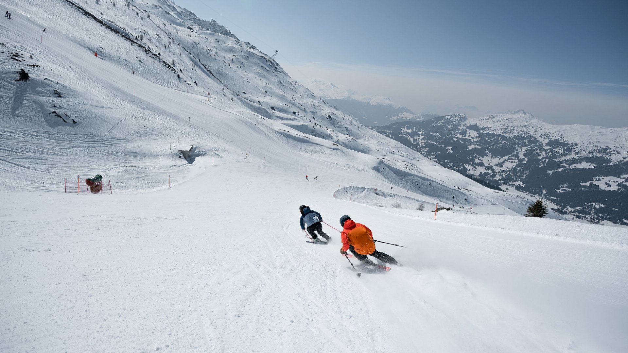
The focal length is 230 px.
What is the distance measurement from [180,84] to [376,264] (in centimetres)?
6999

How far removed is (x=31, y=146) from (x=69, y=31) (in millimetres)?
44821

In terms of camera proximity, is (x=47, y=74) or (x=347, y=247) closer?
(x=347, y=247)

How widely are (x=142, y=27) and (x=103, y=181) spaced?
92.4 meters

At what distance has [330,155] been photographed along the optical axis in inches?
2559

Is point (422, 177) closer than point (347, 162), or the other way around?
point (347, 162)

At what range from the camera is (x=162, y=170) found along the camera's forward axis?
70.4 ft

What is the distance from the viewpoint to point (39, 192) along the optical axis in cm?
1254

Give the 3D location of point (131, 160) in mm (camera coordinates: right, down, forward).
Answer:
(-16889, -1497, 21188)

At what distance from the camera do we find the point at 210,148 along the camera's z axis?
31000 mm

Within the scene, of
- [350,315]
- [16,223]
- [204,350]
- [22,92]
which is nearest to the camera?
[204,350]

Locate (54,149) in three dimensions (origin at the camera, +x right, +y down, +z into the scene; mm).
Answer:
(-19741, -2055, 17453)

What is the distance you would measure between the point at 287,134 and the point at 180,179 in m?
45.1

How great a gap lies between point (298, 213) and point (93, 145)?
20.0m

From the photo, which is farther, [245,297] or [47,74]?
[47,74]

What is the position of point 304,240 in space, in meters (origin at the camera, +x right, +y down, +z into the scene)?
(-0.37, 2.43, 8.70)

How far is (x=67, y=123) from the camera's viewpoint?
65.9 feet

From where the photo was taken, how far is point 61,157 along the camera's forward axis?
17.2 metres

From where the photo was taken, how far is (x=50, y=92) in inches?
820

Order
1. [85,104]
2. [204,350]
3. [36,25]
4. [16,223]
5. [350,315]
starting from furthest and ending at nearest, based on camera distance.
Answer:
[36,25], [85,104], [16,223], [350,315], [204,350]

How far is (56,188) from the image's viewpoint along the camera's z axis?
14.0 metres

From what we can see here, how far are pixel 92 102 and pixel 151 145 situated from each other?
23.3 ft

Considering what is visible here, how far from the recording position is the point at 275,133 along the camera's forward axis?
60.8m
